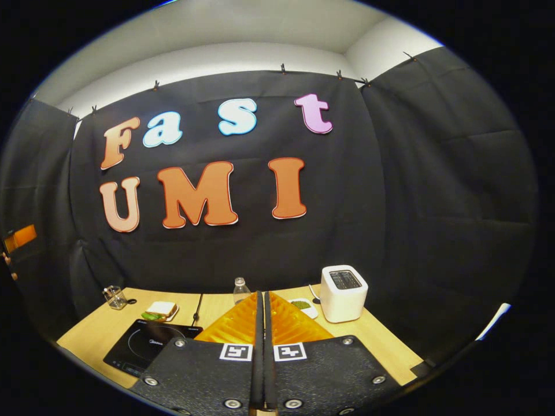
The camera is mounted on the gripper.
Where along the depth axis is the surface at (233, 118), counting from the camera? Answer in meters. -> 0.761 m
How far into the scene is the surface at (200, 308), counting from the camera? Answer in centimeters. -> 56.0 cm
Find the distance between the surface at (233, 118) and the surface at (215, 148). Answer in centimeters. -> 18.9 cm
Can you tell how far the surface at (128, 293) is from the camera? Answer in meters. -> 0.567 m
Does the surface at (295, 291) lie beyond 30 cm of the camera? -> Yep
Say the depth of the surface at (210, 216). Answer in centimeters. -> 77.0 cm
